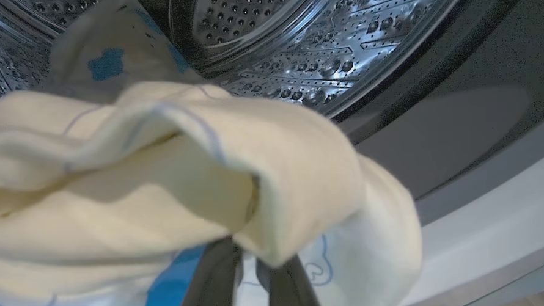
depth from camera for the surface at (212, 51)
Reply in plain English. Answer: The distance between the lens and the surface at (212, 51) is 40.4 centimetres.
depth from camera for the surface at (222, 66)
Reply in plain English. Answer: The distance between the lens and the surface at (222, 66) is 40.0 centimetres.
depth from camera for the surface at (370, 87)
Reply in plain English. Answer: The distance between the lens and the surface at (370, 87) is 18.3 centimetres.
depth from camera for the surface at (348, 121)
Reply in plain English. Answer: The distance between the lens and the surface at (348, 121) is 18.5 centimetres.
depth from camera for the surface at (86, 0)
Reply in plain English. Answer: The distance between the lens and the surface at (86, 0) is 33.8 centimetres.
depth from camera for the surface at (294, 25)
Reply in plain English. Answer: The distance between the lens and the surface at (294, 25) is 38.5 centimetres.
